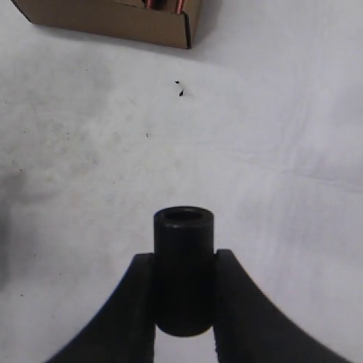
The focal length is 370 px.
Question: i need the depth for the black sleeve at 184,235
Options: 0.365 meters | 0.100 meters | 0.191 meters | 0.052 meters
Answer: 0.100 meters

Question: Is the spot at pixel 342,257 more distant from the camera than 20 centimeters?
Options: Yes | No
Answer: Yes

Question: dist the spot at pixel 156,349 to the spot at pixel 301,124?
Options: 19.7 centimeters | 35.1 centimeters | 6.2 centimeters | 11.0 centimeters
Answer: 19.7 centimeters

